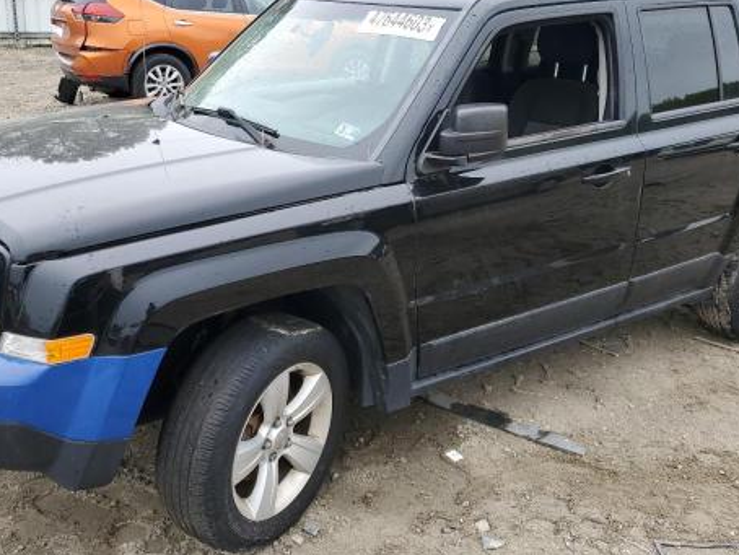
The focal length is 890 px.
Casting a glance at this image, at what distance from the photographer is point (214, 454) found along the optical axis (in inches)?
108

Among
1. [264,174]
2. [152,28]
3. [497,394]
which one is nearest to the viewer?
[264,174]

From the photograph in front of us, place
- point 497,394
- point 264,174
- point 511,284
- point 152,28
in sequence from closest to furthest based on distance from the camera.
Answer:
point 264,174 < point 511,284 < point 497,394 < point 152,28

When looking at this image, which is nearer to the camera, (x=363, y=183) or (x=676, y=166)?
(x=363, y=183)

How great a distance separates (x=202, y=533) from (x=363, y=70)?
5.84ft

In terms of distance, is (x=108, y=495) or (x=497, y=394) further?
(x=497, y=394)

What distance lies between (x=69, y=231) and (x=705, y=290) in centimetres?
326

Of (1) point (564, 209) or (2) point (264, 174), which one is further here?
(1) point (564, 209)

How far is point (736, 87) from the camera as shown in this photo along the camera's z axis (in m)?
4.23

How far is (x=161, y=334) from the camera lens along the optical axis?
2.55 m

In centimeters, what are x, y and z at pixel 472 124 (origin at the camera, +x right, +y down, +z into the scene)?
(35, -52, 301)

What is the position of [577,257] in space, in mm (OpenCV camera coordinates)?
(862, -82, 3698)

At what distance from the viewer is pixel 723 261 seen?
4.46 metres

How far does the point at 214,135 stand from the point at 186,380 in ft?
3.35

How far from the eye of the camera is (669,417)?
4.14m

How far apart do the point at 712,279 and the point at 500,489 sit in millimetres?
1768

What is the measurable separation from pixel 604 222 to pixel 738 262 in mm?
1240

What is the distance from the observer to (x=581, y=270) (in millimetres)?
3745

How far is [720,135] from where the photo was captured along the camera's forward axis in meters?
4.10

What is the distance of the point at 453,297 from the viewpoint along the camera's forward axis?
332 centimetres

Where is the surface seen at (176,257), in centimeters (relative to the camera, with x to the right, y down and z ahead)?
(-56, -6, 256)

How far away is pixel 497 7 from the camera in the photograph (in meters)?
3.32

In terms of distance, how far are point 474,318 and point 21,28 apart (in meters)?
16.5
